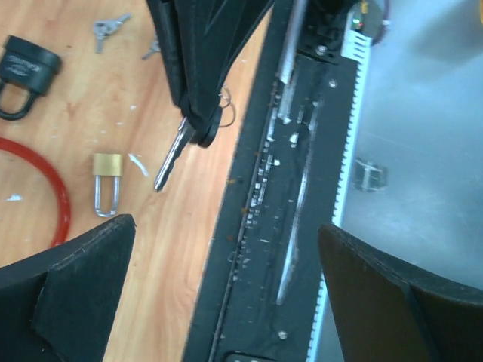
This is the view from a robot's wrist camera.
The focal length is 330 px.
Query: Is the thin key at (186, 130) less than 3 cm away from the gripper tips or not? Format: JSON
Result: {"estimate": false}
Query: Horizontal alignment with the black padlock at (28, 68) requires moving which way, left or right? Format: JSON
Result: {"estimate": "left"}
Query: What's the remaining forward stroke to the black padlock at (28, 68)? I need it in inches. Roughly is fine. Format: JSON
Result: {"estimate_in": 9}
